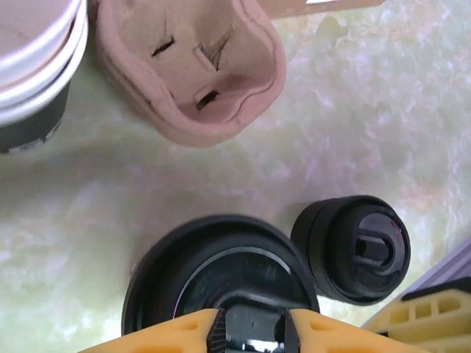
If the big black lid located at (163, 277) should be pushed away from the takeout coffee located at (352, 249), do the fingers go on its right or left side in the camera image? right
Were both items moved onto the same ray from the camera without changing their distances, which would be the occluder, the big black lid located at (163, 277) or the takeout coffee located at (352, 249)? the big black lid
Which direction, left or right as seen in the image, should the big black lid located at (163, 277) be nudged to get it closer to the takeout coffee located at (352, 249)? right
If a sonar at the camera pinged, whose echo would come back last, the takeout coffee located at (352, 249) or the big black lid located at (163, 277)? the takeout coffee
